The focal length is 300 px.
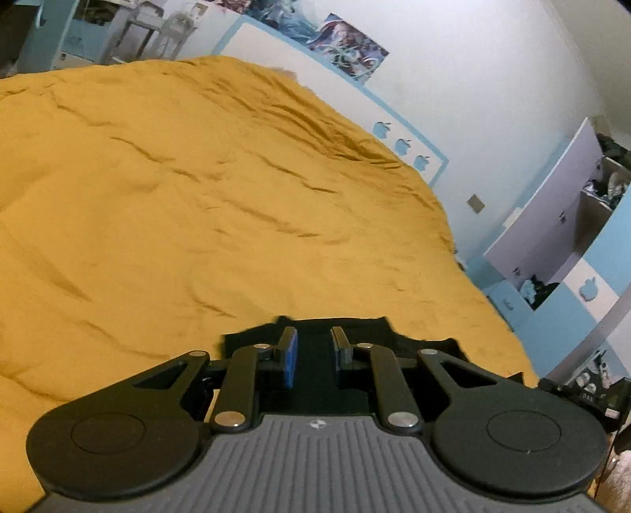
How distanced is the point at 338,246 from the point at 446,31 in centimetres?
186.2

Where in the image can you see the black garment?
[351, 334]

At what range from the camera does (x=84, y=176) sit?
0.218 meters

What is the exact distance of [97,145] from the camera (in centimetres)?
26.2

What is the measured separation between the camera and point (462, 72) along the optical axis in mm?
1489

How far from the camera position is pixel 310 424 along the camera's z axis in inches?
2.44

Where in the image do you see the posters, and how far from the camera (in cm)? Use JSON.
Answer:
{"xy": [339, 43], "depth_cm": 139.1}

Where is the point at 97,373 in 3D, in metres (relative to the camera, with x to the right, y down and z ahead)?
(-0.129, 0.064, 0.128)

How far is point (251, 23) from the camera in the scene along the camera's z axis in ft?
4.114

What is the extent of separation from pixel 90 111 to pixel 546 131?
2723 millimetres

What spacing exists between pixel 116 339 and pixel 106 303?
0.028 metres

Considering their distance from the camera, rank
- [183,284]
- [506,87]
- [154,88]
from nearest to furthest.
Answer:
1. [183,284]
2. [154,88]
3. [506,87]

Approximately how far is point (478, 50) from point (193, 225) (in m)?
2.166

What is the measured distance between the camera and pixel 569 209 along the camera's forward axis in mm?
1599

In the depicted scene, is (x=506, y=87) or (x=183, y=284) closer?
(x=183, y=284)

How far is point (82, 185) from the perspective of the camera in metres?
0.209

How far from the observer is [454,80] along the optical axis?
4.994ft

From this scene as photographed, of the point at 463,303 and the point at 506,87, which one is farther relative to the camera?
the point at 506,87

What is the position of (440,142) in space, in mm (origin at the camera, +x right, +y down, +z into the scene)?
(827, -819, 1753)
